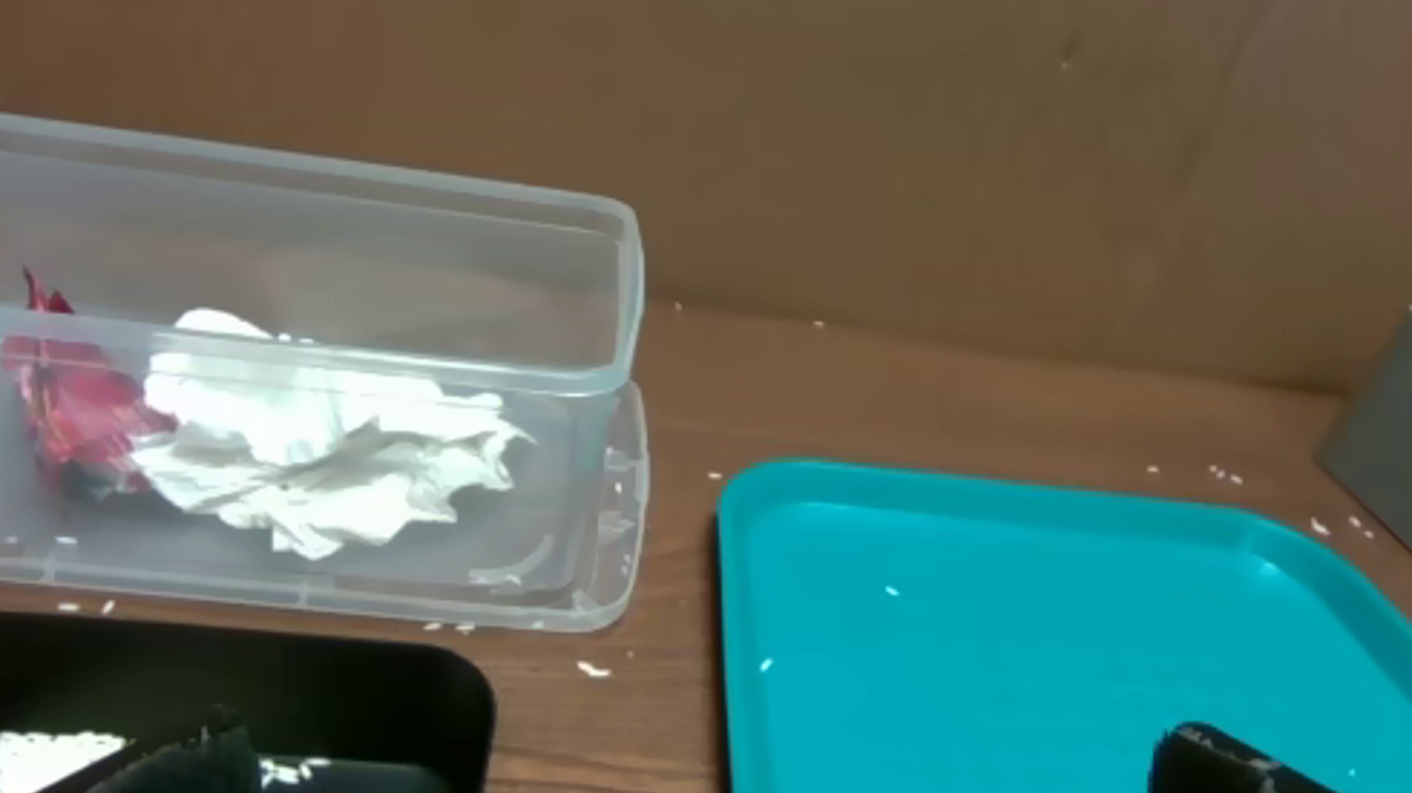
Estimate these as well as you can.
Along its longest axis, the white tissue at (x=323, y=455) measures 128 millimeters.
